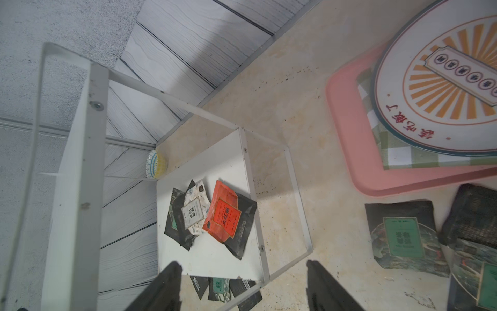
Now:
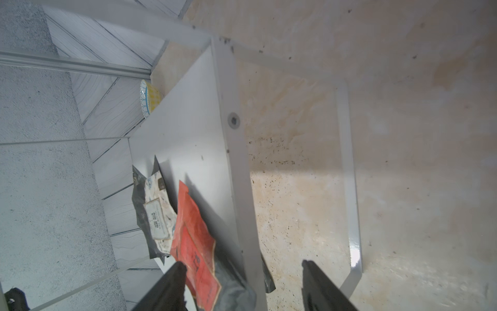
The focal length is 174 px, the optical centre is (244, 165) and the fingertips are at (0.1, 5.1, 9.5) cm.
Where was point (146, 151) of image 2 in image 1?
[181, 180]
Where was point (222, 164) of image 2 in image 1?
[241, 165]
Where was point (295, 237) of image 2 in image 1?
[273, 243]
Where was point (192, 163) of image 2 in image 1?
[224, 171]
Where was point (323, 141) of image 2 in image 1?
[281, 176]
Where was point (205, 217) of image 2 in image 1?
[233, 188]
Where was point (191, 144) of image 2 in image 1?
[224, 162]
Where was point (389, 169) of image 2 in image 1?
[312, 184]
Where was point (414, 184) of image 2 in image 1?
[323, 189]
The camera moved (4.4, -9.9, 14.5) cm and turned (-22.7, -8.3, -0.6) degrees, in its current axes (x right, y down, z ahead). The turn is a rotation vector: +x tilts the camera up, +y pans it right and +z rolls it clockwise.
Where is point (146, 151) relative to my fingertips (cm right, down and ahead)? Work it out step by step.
In image 1: (181, 180)
Lens distortion: small
Corrected for the turn = (181, 180) rotated by (22.7, 8.3, 0.6) degrees = (207, 109)
Disparity in x = 207 − 146 = 61 px
Pixels from centre = 207 − 244 = -37 px
Depth = (focal length × move right − pixels from centre × move ahead) / disparity = (174 × 4.4 − (-37) × 14.5) / 61 = (765.6 − (-536.5)) / 61 = 1302.1 / 61 = 21.3 cm
Right of the camera ≈ -12.1 cm
Down from the camera ≈ -1.6 cm
Offset = (right, down, depth) − fingertips = (-12.1, -1.6, 21.3) − (0.1, 5.1, 9.5) = (-12.2, -6.7, 11.8) cm
If I closed now, would that point be between the fingertips? no
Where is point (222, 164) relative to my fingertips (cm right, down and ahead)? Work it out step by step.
In image 1: (241, 165)
Lens distortion: small
Corrected for the turn = (241, 165) rotated by (22.7, 8.3, 0.6) degrees = (268, 92)
Disparity in y = 92 − 164 = -72 px
Pixels from centre = 92 − 165 = -73 px
Depth = (focal length × move down − pixels from centre × move ahead) / disparity = (174 × (-9.9) − (-73) × 14.5) / (-72) = (-1722.6 − (-1058.5)) / (-72) = -664.1 / (-72) = 9.2 cm
Right of the camera = (x − centre x) × depth / focal length = (222 − 244) × 9.2 / 174 = -1.2 cm
Down from the camera = (y − centre y) × depth / focal length = (164 − 165) × 9.2 / 174 = -0.1 cm
Offset = (right, down, depth) − fingertips = (-1.2, -0.1, 9.2) − (0.1, 5.1, 9.5) = (-1.3, -5.2, -0.3) cm
If I closed now, would that point be between the fingertips? no
